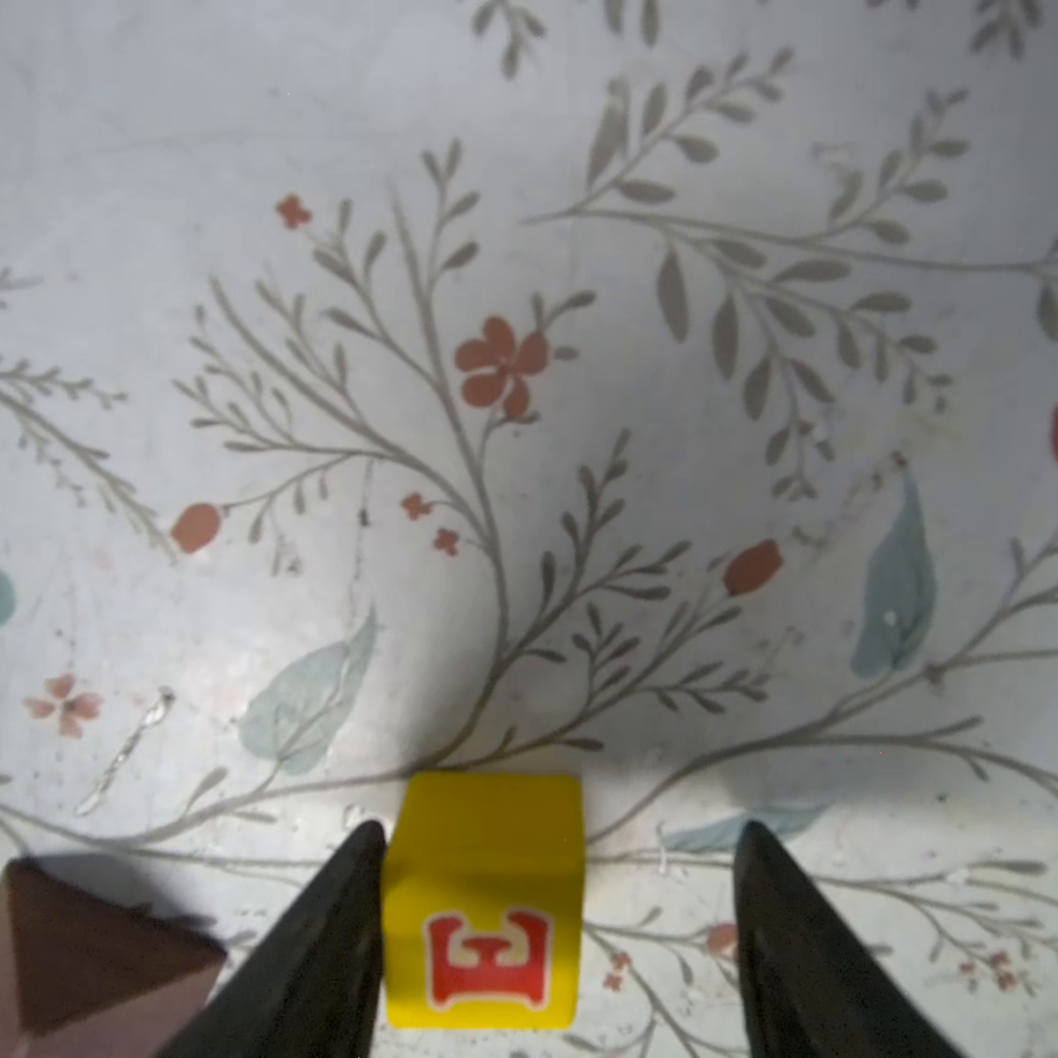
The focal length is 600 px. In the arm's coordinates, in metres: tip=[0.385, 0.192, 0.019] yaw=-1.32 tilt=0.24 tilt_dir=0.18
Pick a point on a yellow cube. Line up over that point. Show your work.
Yellow cube: pixel (486, 846)
Going straight down, the gripper lands at: (558, 858)
Gap right in the image ≈ -0.010 m
Gap up in the image ≈ 0.008 m
Image right, in the arm's axes = (cos(yaw), sin(yaw)) = (cos(-1.32), sin(-1.32)) = (0.248, -0.969)
Image up, in the arm's axes = (-sin(yaw), cos(yaw)) = (0.969, 0.248)
Move = gap right × image right + gap up × image up = -0.010 × (0.248, -0.969) + 0.008 × (0.969, 0.248) = (0.005, 0.012) m
Goal = tip + move = (0.385, 0.192) + (0.005, 0.012) = (0.390, 0.204) m
Length of the move = √(0.005² + 0.012²) = 0.013 m
Lined up before the move (within 0.02 m)? 0.013 < 0.02, so yes
